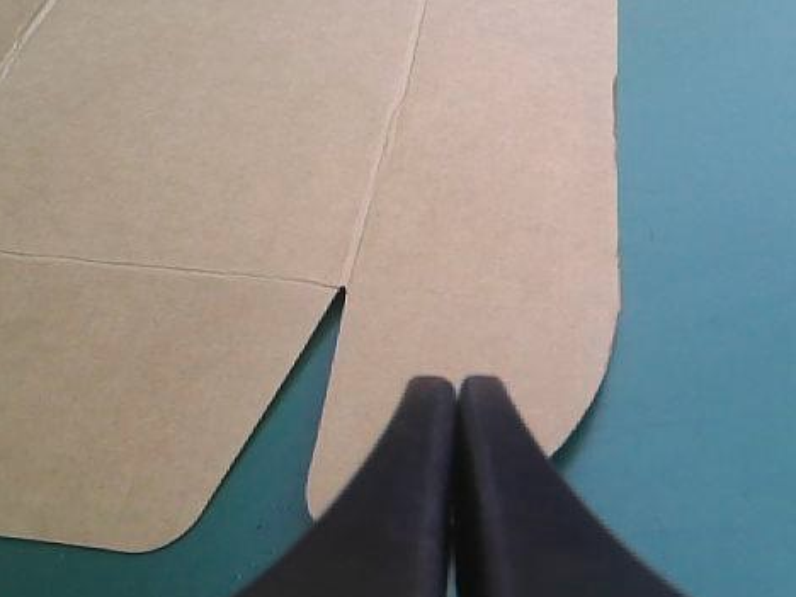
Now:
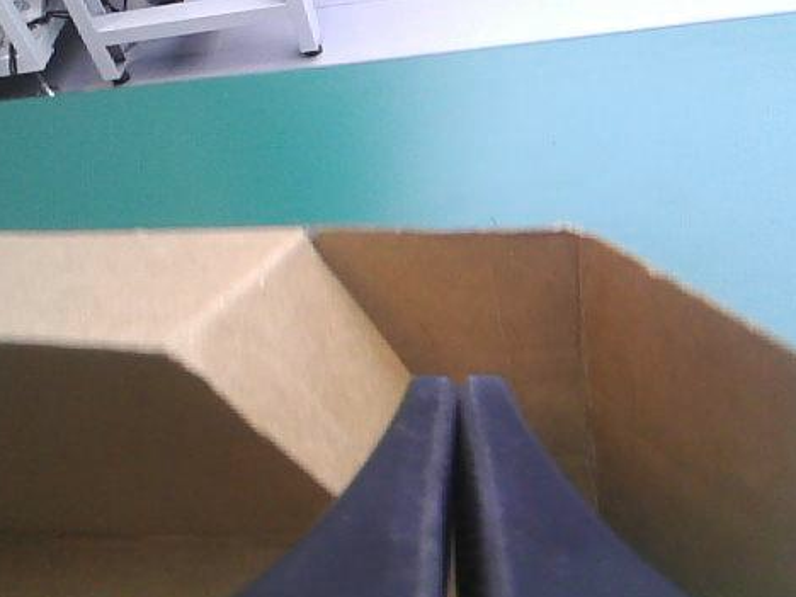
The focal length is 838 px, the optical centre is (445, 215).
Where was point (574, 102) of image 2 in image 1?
out of view
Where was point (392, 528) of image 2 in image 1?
on the gripper
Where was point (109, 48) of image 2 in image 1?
out of view
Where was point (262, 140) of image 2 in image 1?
out of view
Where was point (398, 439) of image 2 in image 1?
on the gripper
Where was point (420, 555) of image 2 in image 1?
on the gripper
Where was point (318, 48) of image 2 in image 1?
out of view
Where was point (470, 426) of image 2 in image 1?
on the gripper
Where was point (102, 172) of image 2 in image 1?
out of view
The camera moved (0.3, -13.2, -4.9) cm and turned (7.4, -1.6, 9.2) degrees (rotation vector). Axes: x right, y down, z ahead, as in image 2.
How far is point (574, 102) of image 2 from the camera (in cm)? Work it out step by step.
Match in image 1: out of view, so can't triangulate
Estimated depth ≈ 62.3 cm
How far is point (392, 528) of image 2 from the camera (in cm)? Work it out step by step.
Match in image 1: it moves with the camera, so can't triangulate
Estimated depth ≈ 7.9 cm
